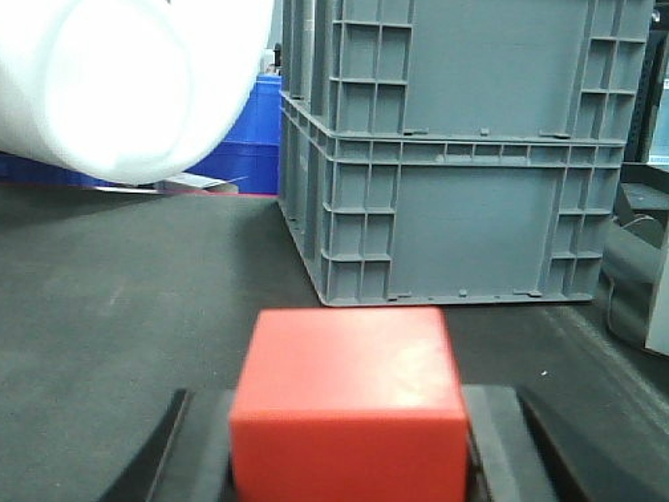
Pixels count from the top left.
1. Give me the range from the camera to the red block at 351,409.
85 millimetres
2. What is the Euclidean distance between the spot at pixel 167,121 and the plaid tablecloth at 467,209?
not found
